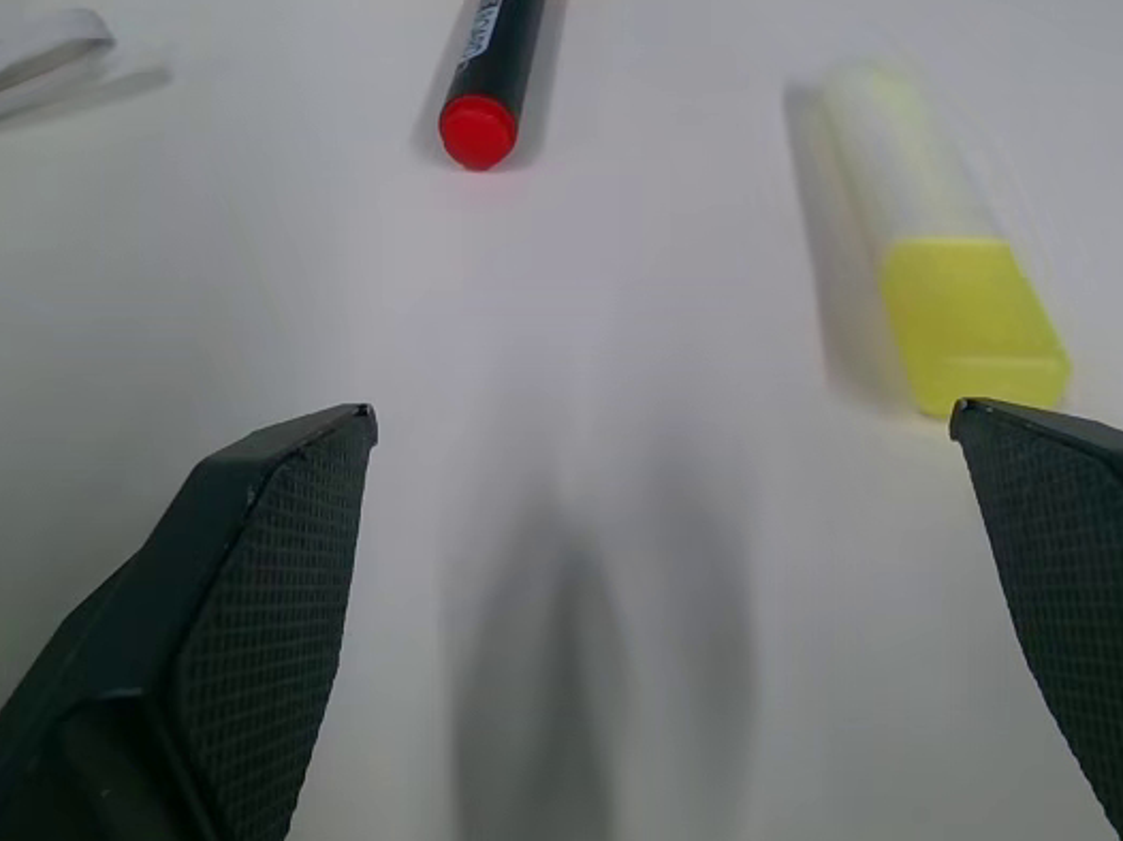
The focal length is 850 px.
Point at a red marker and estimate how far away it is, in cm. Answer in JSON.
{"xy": [479, 122], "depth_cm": 20.2}
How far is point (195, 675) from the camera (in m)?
0.059
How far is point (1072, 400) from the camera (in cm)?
16.2
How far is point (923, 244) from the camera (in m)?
0.183
